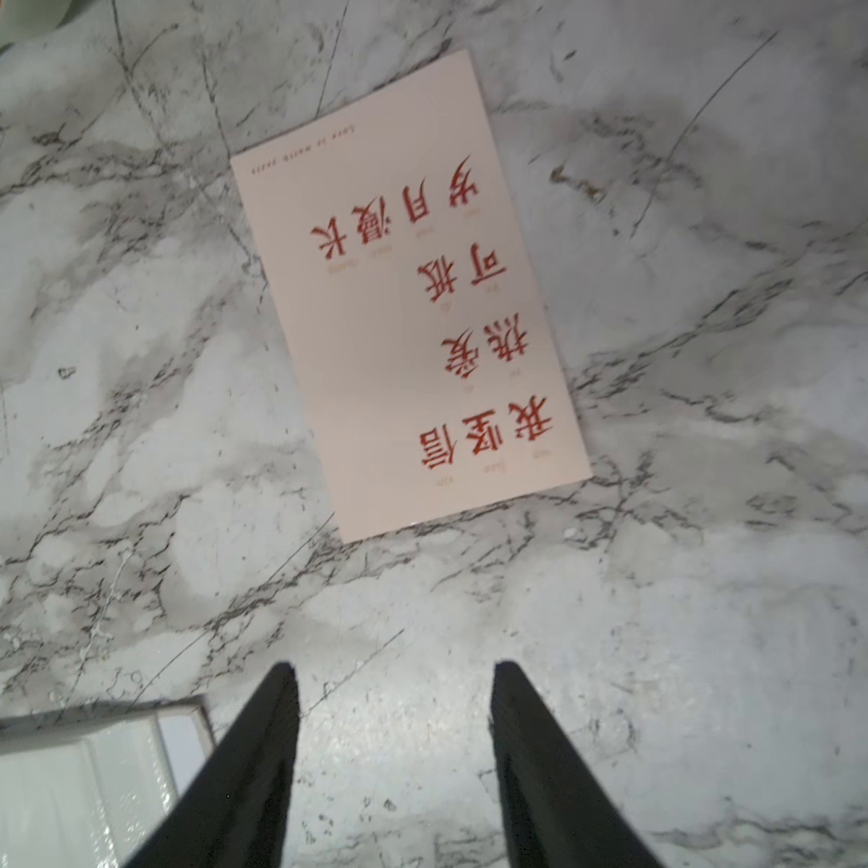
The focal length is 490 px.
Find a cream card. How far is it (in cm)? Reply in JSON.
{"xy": [412, 301], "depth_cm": 18.0}
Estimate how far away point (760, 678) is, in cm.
16.0
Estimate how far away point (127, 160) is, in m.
0.20
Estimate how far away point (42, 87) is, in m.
0.21
